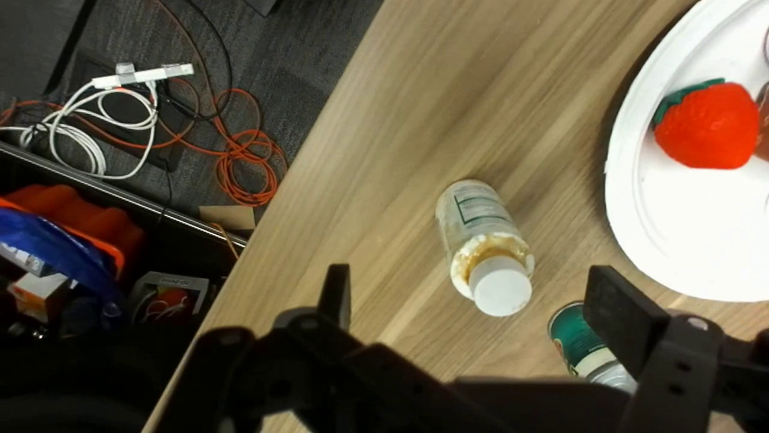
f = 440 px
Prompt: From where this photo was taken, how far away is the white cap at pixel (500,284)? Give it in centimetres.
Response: 19.8 cm from the camera.

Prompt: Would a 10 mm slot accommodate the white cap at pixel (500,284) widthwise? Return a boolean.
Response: false

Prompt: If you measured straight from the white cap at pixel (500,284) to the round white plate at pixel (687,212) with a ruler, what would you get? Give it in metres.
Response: Close to 0.172 m.

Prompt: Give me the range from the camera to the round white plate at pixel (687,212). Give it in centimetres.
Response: Its depth is about 28.6 cm.

